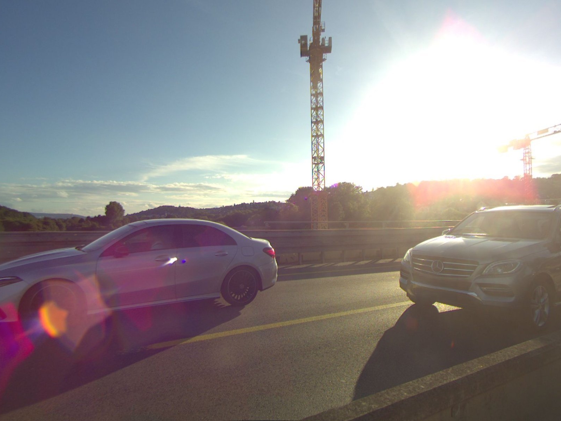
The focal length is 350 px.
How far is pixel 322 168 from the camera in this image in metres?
64.0

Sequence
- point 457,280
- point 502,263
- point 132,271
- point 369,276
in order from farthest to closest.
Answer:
point 369,276, point 457,280, point 502,263, point 132,271

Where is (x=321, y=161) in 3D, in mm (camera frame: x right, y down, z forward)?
(7550, -8612, 64026)

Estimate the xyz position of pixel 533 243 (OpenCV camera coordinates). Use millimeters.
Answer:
(3755, 467, 5281)

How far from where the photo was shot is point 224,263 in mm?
5670

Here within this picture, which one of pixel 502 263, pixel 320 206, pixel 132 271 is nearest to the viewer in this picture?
pixel 132 271

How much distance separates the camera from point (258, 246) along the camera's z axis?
605cm

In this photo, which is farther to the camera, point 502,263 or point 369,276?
point 369,276

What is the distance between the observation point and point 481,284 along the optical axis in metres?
5.44

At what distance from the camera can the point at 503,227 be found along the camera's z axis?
763 cm

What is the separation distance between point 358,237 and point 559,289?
312 inches

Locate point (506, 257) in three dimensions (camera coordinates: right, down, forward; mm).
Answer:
(3345, 667, 5240)

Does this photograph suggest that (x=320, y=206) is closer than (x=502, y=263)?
No

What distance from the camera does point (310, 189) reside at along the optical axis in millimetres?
64110

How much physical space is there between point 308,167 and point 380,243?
2027 inches

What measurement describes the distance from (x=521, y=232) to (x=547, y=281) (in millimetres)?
3148

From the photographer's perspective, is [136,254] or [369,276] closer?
[136,254]

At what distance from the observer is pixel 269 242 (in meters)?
6.31

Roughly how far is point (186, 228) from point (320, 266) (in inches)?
231

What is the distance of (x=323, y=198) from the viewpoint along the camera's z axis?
63.9 meters

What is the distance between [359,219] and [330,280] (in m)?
6.86

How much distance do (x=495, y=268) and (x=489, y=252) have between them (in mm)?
248

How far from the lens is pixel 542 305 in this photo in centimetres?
515
